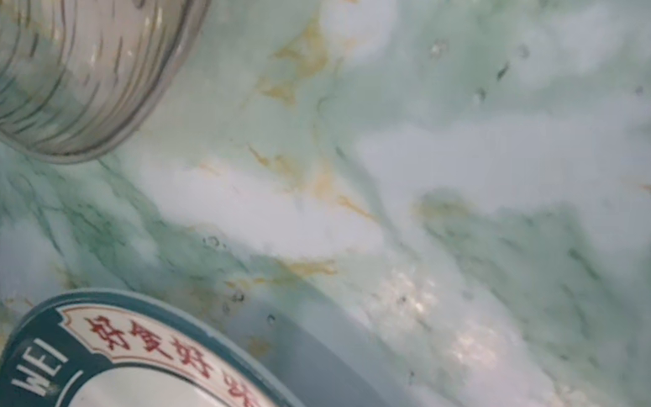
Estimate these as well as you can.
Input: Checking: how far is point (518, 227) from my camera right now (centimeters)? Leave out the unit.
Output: 9.8
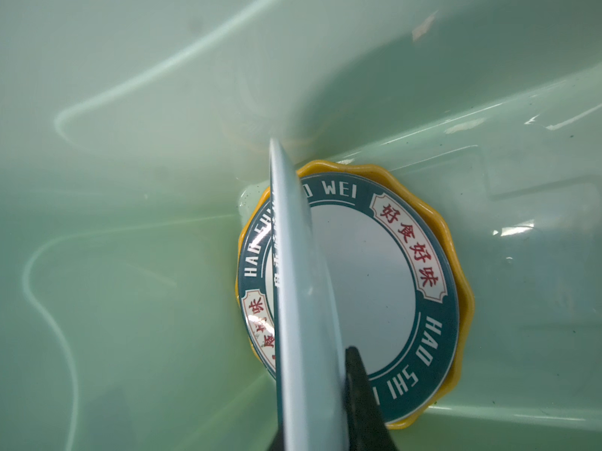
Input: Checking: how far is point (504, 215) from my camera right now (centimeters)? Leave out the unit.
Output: 15.3
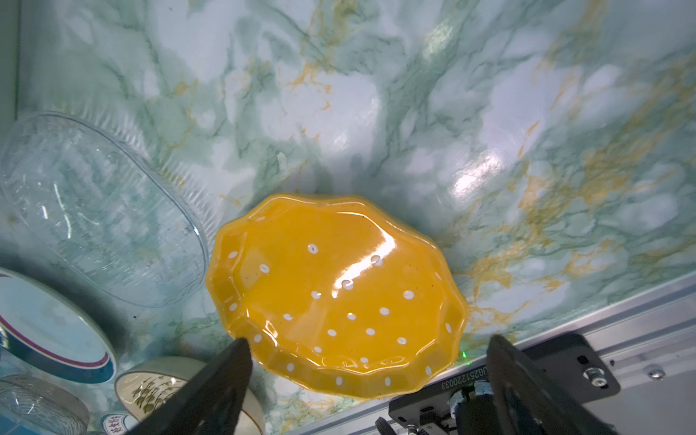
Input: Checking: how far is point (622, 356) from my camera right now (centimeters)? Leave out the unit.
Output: 19.1
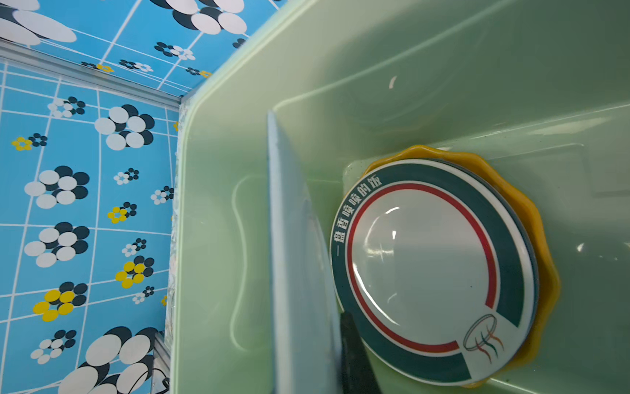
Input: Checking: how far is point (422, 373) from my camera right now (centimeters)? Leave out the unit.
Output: 21.3
